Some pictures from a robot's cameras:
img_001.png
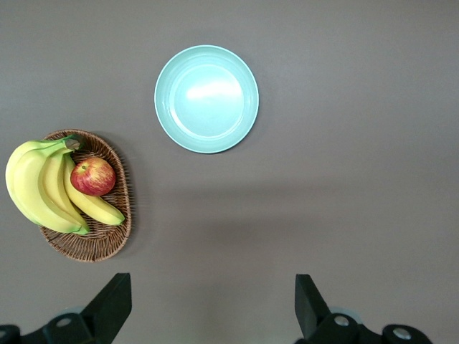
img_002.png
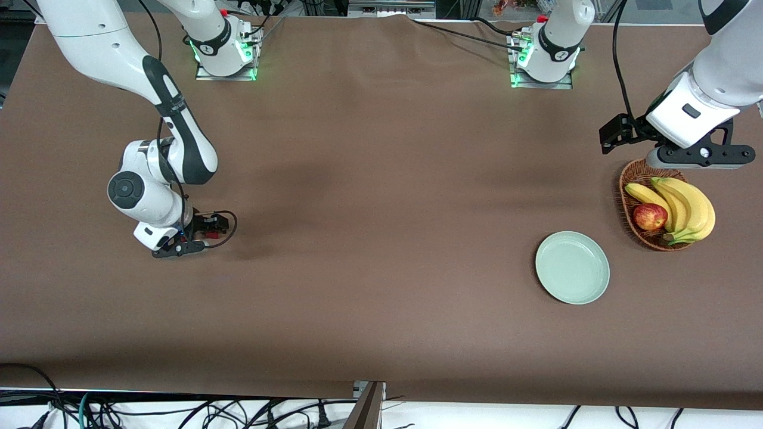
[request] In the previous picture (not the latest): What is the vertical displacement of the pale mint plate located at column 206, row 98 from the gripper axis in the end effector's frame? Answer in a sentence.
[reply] In the end effector's frame, the pale mint plate located at column 206, row 98's up/down displacement from the approach line is 177 mm up.
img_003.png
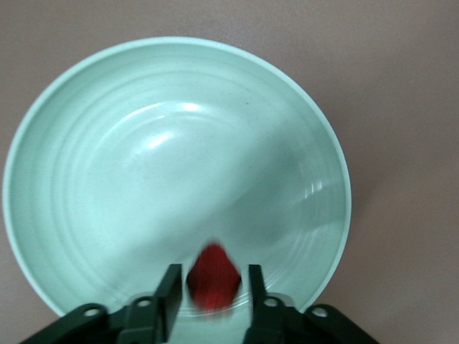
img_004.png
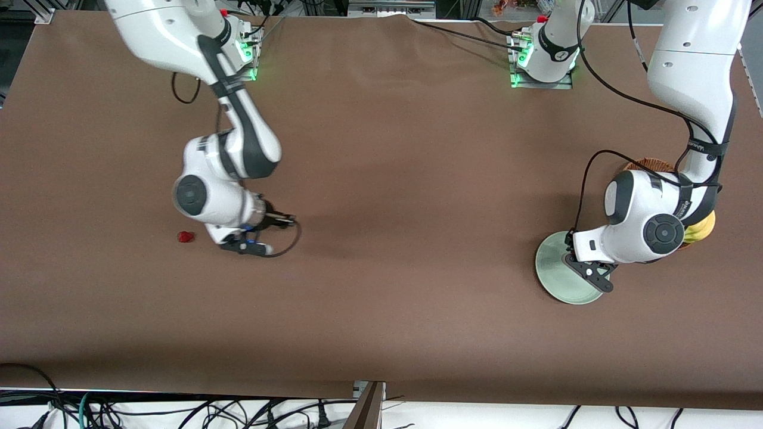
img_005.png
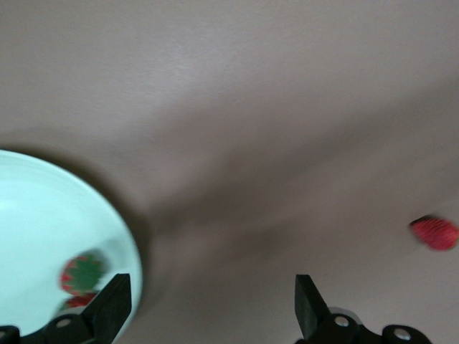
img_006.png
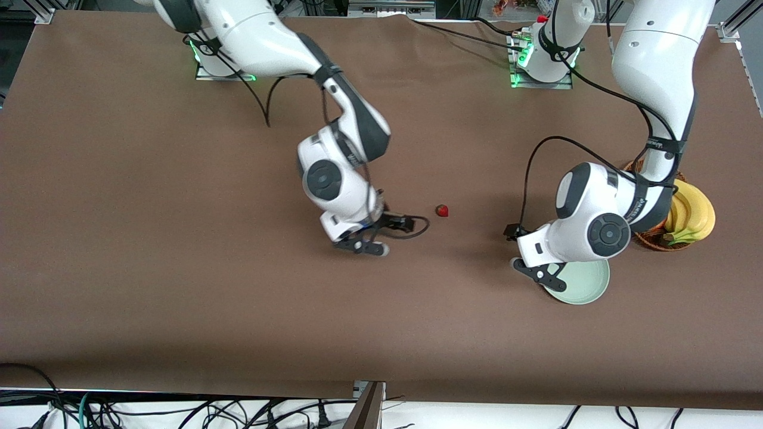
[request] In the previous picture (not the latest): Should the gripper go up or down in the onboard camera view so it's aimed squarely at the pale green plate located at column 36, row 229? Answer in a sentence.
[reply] Judging by the wrist camera, the tool tip reaches alignment with the pale green plate located at column 36, row 229 by moving up.
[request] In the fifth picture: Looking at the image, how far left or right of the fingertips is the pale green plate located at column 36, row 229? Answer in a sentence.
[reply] The lateral offset of the pale green plate located at column 36, row 229 from the gripper fingertips is 151 mm to the left.
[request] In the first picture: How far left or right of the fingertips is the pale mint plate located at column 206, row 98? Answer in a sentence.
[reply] For the fingers to line up with the pale mint plate located at column 206, row 98, the hand should shift 39 mm to the left.
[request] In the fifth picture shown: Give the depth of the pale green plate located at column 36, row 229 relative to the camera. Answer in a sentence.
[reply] The pale green plate located at column 36, row 229 lies at roughly 227 mm from the camera.
